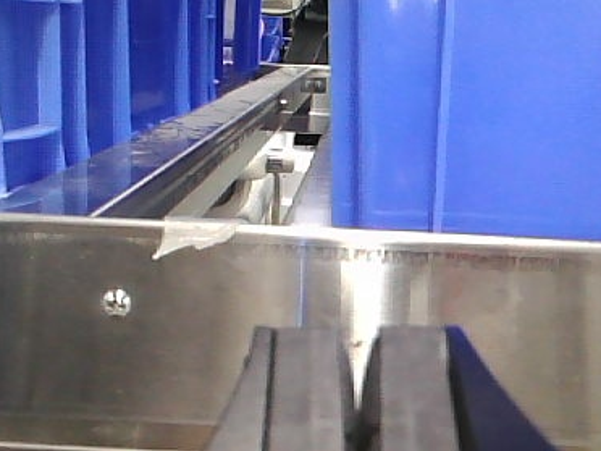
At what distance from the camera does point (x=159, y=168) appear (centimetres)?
around 36.3 centimetres

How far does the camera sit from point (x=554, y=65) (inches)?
around 9.7 inches

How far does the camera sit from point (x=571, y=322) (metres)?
around 0.249 metres

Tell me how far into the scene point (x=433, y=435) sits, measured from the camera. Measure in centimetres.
around 9.2 centimetres

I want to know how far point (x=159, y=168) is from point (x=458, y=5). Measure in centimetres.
around 16.9 centimetres

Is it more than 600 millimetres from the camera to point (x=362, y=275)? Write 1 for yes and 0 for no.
0

